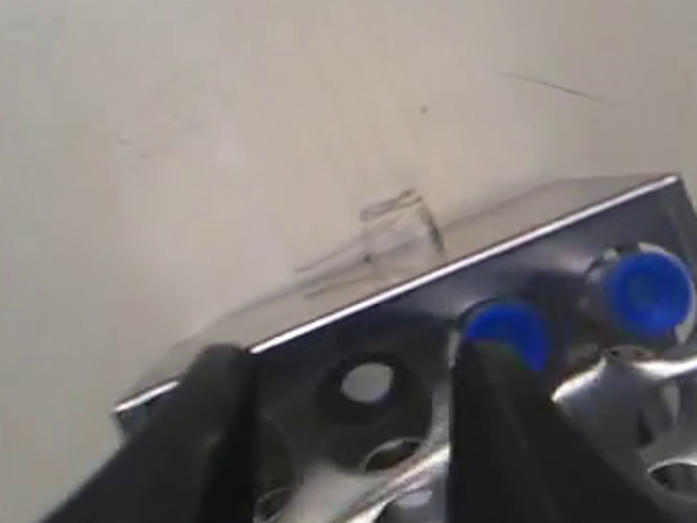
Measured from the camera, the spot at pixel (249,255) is 26.9 centimeters away.
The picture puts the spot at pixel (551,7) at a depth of 27.1 centimeters.
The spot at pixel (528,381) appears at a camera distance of 10.8 centimeters.
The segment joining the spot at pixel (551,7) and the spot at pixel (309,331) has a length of 13.3 centimeters.
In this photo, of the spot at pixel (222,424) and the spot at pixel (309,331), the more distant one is the spot at pixel (309,331).
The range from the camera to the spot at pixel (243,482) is 10.8 centimeters.
